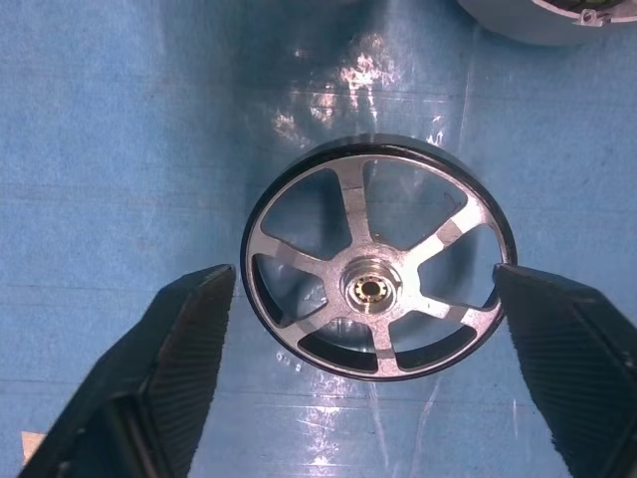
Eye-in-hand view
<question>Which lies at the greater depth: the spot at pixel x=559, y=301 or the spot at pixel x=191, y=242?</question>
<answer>Looks like the spot at pixel x=191, y=242.</answer>
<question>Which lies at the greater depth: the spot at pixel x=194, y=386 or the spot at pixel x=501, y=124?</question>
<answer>Looks like the spot at pixel x=501, y=124.</answer>
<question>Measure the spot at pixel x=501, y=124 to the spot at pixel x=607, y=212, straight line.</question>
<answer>I get 0.052m.</answer>
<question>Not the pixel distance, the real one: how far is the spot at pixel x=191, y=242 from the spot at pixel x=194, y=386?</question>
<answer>~0.080m</answer>
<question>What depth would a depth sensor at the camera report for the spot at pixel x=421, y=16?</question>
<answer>That's 0.126m.</answer>
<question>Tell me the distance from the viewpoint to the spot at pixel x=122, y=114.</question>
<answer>It's roughly 0.133m from the lens.</answer>
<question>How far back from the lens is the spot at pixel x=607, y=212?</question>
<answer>0.141m or so.</answer>
